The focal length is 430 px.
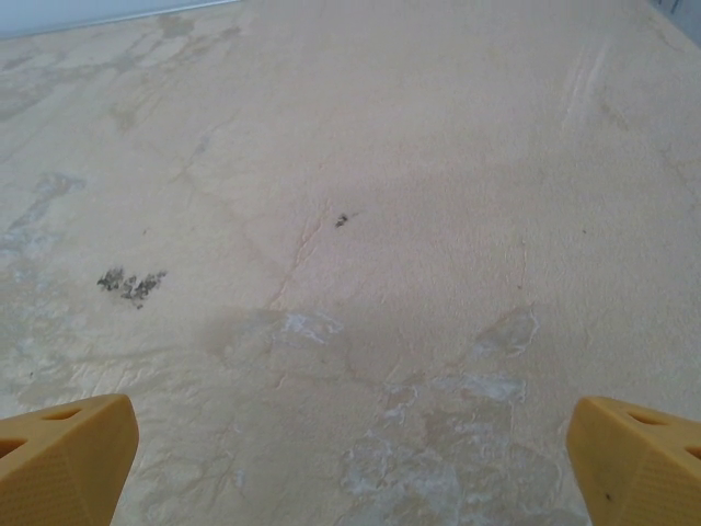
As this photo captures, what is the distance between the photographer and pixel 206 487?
142 mm

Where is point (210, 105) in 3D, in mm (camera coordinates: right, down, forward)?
(-85, -96, 267)

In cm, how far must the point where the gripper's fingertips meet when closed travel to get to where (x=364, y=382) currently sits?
6.4

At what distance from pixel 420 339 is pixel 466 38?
0.709ft

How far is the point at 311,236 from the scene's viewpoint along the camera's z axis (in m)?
0.199

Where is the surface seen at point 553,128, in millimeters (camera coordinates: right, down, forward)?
(107, -69, 224)

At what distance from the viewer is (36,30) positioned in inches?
13.98

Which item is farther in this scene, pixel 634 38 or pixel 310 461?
pixel 634 38

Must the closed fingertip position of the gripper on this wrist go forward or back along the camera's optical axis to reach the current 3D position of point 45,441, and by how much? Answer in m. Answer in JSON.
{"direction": "back", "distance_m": 0.023}

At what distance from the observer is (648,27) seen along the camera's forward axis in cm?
26.7

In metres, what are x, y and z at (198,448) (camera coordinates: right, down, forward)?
(-0.052, 0.065, 0.149)

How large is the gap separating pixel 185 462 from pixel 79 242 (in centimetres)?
12.8

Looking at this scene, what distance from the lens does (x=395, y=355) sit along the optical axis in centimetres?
16.2

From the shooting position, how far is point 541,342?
159 millimetres

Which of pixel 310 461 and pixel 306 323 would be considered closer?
pixel 310 461

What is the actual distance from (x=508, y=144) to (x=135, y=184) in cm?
19.9

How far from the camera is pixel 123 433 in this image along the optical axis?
0.091 meters

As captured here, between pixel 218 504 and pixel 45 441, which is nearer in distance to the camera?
pixel 45 441

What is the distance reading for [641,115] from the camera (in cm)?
22.2

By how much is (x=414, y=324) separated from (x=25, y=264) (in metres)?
0.187

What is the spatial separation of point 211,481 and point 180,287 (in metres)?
0.083

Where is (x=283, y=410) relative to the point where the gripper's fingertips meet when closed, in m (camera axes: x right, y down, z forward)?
(-0.024, 0.020, 0.060)

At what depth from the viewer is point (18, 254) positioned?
0.211 metres

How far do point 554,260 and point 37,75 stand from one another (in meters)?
0.366

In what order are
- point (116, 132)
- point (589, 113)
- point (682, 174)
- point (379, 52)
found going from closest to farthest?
point (682, 174) → point (589, 113) → point (116, 132) → point (379, 52)

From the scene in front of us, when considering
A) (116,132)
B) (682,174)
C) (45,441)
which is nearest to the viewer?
(45,441)

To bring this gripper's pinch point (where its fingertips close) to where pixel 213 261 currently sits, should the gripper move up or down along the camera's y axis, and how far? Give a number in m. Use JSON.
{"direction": "up", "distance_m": 0.033}
